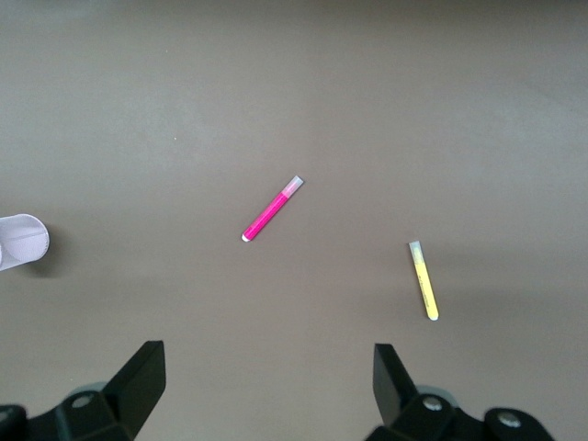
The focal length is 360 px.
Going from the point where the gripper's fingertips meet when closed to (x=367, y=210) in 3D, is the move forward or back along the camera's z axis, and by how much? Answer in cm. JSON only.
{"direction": "forward", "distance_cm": 40.0}

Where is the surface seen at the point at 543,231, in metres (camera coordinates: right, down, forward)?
(0.388, 0.016, 0.554)

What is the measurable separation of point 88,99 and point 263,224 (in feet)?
1.130

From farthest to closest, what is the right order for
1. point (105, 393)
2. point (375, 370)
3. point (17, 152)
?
point (17, 152)
point (375, 370)
point (105, 393)

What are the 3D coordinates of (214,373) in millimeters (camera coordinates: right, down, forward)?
(-141, 262, 611)

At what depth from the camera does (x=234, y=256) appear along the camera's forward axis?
0.585 m

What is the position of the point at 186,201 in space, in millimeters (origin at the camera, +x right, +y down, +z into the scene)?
(-178, -33, 577)

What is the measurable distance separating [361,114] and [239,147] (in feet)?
0.646

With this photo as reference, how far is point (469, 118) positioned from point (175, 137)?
1.506 feet

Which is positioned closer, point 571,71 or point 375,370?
point 375,370

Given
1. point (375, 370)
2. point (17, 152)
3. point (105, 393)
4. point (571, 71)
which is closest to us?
point (105, 393)

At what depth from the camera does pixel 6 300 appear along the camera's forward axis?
0.615m

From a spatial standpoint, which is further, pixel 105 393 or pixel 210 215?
pixel 210 215

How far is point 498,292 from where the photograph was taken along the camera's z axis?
0.569 metres

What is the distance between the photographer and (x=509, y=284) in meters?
0.567

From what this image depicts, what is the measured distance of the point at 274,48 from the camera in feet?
1.772

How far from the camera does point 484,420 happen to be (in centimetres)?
10.0

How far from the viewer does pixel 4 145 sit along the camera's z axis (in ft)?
1.906

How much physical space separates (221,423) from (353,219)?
1.396 feet

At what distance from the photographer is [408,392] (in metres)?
0.114

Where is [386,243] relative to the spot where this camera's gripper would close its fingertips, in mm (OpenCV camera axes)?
(155, -25, 405)

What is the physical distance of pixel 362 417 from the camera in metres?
0.608

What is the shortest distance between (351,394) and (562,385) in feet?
1.140

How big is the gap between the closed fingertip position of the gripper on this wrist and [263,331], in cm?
45.3

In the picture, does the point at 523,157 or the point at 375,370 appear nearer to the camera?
the point at 375,370

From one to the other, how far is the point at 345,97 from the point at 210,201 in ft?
0.878

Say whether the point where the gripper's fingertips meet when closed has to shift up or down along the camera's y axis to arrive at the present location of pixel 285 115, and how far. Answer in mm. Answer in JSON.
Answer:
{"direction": "up", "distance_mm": 225}
